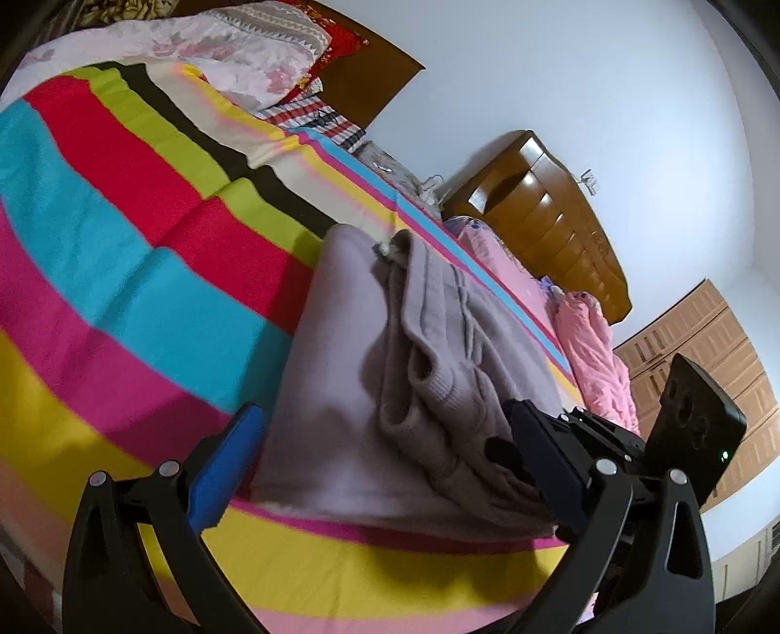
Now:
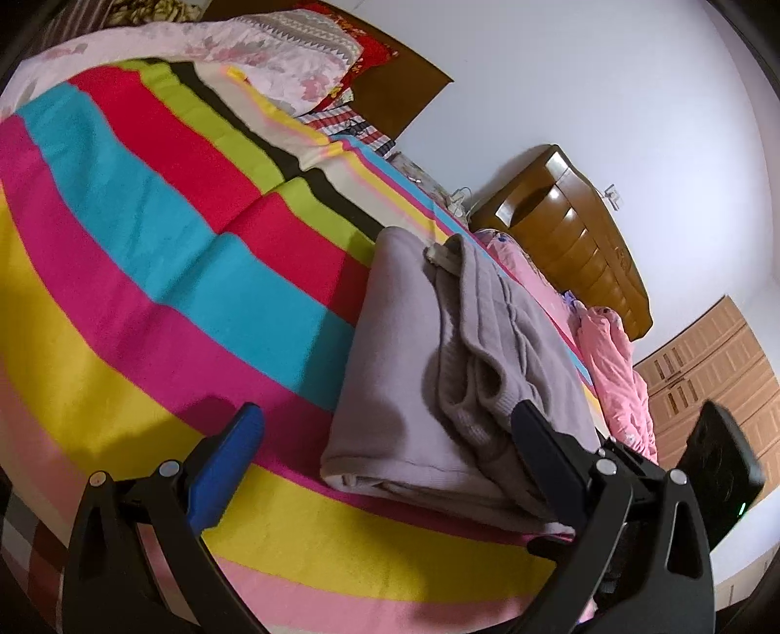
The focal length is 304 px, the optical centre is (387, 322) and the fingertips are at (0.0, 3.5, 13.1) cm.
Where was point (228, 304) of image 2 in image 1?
[159, 323]
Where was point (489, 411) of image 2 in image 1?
[439, 420]
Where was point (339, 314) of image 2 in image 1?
[277, 324]
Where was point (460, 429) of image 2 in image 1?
[404, 449]
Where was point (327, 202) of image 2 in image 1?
[274, 201]
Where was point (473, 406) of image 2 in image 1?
[419, 420]
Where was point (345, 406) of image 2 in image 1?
[276, 429]
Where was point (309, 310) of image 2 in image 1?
[246, 323]
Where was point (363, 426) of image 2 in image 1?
[292, 453]
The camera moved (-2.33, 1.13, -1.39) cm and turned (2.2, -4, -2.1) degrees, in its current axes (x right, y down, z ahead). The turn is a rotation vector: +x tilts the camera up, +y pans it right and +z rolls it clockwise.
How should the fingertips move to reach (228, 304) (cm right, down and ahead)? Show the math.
Same point in image 1: (159, 323)
Lens distortion: too large to triangulate
Depth by eye ≈ 14.7 cm
Right of the camera ≈ -8.5 cm
Down from the camera ≈ -1.0 cm
From the fingertips = (right, down, depth) - fingertips = (-8.5, -1.0, 14.7) - (0.0, 3.5, 13.1) = (-8.5, -4.5, 1.6) cm
Between the fingers? no
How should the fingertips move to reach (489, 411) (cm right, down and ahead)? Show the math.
Same point in image 1: (439, 420)
Lens distortion: too large to triangulate
Depth by eye ≈ 15.3 cm
Right of the camera ≈ 5.5 cm
Down from the camera ≈ 4.8 cm
From the fingertips = (right, down, depth) - fingertips = (5.5, 4.8, 15.3) - (0.0, 3.5, 13.1) = (5.5, 1.3, 2.2) cm
Between the fingers? no
